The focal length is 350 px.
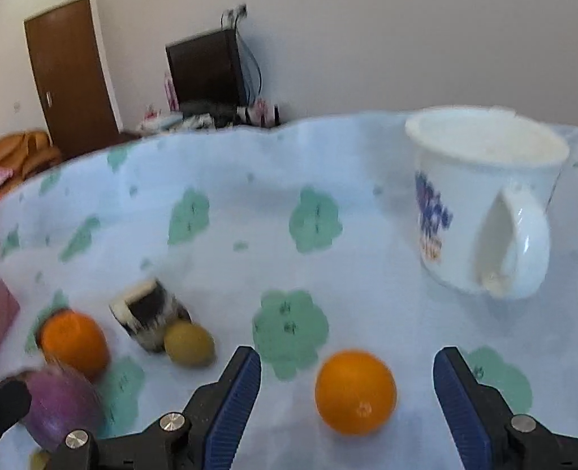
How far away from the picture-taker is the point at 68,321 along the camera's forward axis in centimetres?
18.7

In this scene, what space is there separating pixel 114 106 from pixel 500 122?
179.26 inches

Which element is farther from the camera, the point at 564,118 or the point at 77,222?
the point at 564,118

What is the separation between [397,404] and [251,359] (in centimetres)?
8.5

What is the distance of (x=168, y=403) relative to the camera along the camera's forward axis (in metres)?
0.17

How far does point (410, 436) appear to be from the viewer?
0.429 feet

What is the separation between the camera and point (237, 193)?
12.53 inches

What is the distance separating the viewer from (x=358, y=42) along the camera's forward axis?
3.852 ft

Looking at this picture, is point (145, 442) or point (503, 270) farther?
point (503, 270)

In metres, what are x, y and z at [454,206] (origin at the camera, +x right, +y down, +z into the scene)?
(0.086, -0.016, 0.167)

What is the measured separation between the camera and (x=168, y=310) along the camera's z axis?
0.641 ft

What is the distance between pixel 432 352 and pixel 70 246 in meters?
0.38

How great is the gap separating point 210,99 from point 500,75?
1535mm

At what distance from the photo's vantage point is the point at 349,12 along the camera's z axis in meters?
1.13

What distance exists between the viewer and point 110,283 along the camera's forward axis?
0.27 metres

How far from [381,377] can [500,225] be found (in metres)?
0.10

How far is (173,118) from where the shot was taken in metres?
2.14

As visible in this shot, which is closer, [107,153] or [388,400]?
[388,400]

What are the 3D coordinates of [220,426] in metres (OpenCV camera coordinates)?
(-0.019, 0.046, 0.076)

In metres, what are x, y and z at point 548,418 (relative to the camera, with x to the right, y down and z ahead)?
(0.121, 0.087, 0.114)

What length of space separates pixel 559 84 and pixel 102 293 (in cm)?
114.0

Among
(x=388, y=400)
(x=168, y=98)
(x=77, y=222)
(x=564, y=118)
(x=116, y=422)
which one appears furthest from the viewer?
(x=168, y=98)

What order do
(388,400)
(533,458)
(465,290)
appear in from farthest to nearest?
(465,290) > (388,400) > (533,458)
